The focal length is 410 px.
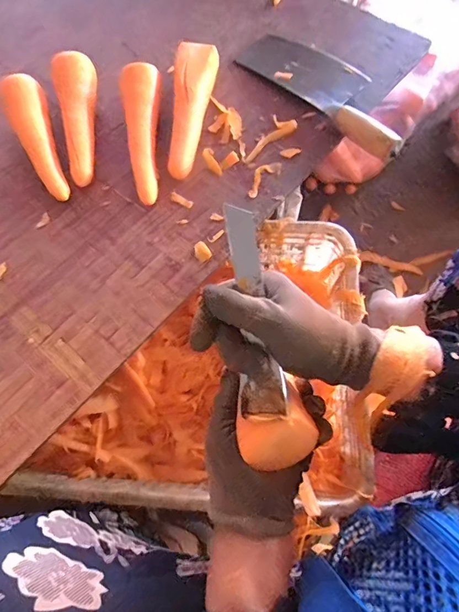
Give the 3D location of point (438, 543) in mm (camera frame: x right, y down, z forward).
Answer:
(134, 152, 260)

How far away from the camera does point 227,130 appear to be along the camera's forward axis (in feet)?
1.684

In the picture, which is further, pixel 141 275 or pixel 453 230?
pixel 453 230

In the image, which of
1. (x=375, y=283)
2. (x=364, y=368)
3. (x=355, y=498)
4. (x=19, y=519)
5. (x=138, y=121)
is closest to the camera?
(x=364, y=368)

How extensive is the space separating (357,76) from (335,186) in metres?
0.392

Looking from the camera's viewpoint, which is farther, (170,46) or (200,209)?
(170,46)

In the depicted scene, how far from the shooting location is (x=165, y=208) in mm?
485

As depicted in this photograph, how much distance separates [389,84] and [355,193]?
38.8cm

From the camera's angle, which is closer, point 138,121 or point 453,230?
point 138,121

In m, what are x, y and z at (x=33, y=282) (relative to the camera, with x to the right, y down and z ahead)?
(-0.220, -0.027, 0.456)

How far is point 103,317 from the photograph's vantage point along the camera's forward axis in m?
0.437

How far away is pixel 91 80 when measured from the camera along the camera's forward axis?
522mm

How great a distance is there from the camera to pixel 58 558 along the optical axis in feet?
1.045

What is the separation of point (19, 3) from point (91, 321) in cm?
55.8

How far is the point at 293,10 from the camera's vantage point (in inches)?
23.15

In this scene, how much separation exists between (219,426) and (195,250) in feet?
0.666

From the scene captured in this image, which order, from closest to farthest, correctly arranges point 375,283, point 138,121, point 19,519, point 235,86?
1. point 19,519
2. point 138,121
3. point 235,86
4. point 375,283

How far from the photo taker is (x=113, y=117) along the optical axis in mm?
544

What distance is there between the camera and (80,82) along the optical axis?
0.509 metres

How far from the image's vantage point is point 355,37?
1.857ft

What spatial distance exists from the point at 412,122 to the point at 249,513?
812 millimetres

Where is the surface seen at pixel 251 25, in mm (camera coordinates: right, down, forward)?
(31, -403, 583)

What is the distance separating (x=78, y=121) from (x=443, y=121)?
842 millimetres
